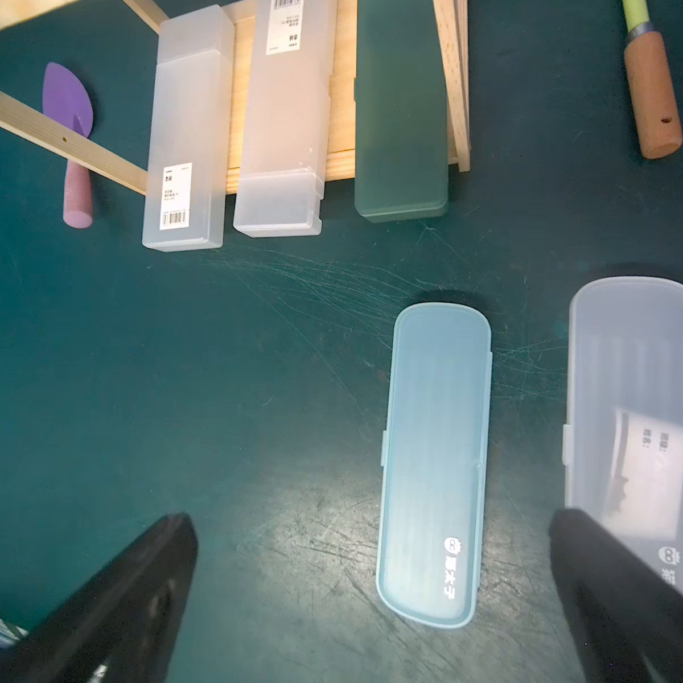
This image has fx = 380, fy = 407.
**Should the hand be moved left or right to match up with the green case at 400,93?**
For the green case at 400,93, it's right.

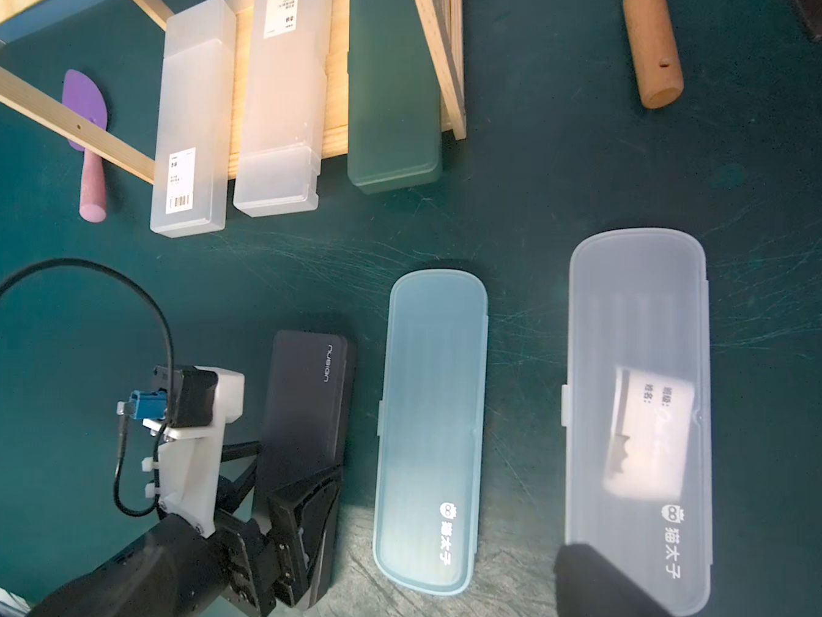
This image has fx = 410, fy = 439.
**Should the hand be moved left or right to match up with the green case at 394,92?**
For the green case at 394,92, it's right.

